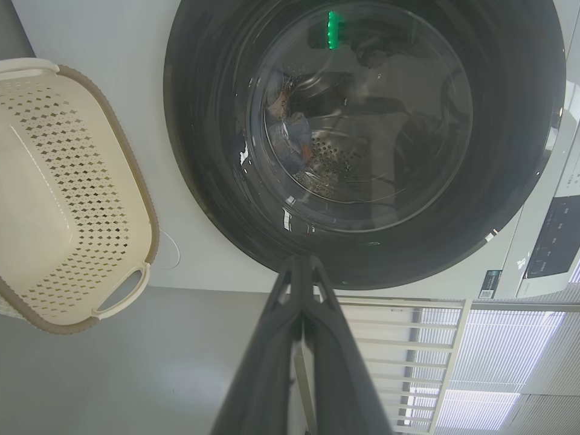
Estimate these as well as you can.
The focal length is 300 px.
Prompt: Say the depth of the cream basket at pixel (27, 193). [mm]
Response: 428mm

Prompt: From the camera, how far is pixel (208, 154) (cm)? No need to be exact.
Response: 39cm

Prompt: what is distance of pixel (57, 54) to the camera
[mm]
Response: 394mm

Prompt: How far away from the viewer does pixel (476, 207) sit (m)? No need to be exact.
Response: 0.35m

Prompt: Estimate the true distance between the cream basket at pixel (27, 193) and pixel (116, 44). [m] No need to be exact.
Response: 0.25m

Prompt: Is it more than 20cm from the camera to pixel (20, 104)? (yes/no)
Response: yes

